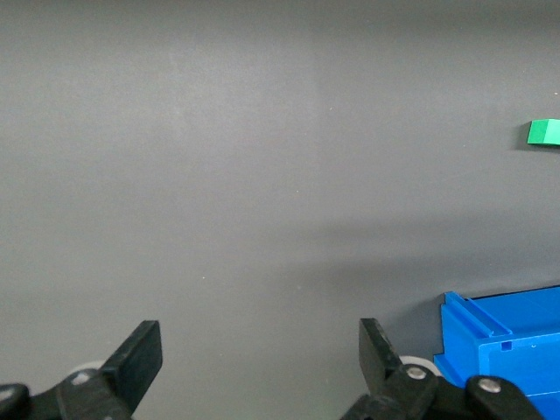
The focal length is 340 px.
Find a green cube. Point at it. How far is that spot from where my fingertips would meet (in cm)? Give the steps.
Where the fingertips would meet: pixel (261, 342), depth ≈ 16.4 cm
Green cube: pixel (547, 131), depth ≈ 48.9 cm
Ahead = object depth - fingertip depth = 48.9 - 16.4 = 32.5 cm
Right of the fingertips ≈ 39.5 cm
Down from the fingertips ≈ -18.2 cm
Straight-line distance = √(ahead² + right² + down²) = √(32.5² + 39.5² + (-18.2)²) = 54.3 cm
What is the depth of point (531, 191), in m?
0.54
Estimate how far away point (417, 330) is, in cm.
58.2
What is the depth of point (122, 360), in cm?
11.8
